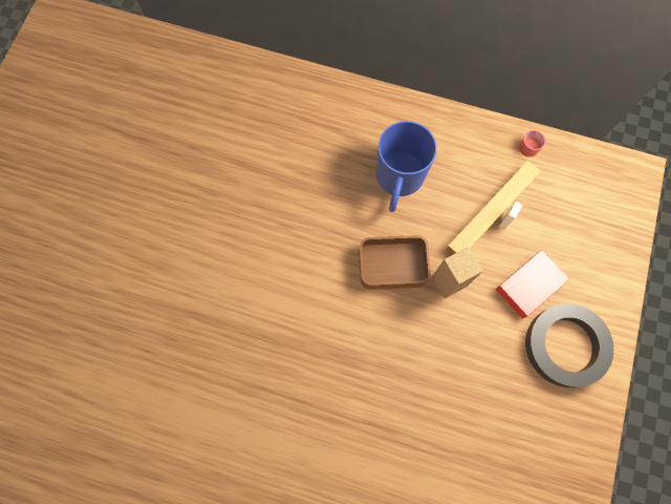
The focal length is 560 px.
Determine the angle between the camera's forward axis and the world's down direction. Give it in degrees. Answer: 16 degrees.
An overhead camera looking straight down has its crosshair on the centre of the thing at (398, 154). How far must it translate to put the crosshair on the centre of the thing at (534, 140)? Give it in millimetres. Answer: 211 mm.
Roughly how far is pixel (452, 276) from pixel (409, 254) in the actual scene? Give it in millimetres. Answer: 113 mm.
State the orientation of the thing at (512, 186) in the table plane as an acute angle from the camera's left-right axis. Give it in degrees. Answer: 46 degrees.
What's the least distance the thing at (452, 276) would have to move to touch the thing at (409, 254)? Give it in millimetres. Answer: 6 mm.
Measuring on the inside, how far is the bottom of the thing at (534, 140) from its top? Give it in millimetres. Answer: 25 mm.
